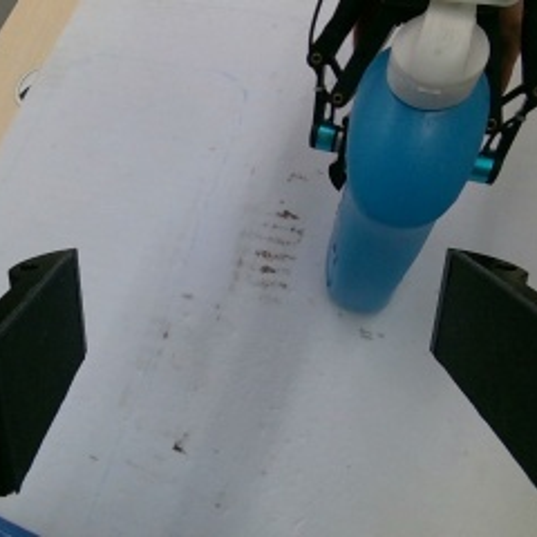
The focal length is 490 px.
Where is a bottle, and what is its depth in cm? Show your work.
Location: (424, 97)
Edges: (347, 145), (470, 169)
Apparent size = sqrt((470 - 347)^2 + (169 - 145)^2) = 125 px
True size: about 4.8 cm
Distance from the camera = focal length * true size / apparent size = 490 * 4.8 / 125 = 18.8 cm
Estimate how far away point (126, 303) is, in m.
0.360
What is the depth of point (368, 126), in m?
0.191
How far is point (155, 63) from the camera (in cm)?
43.7
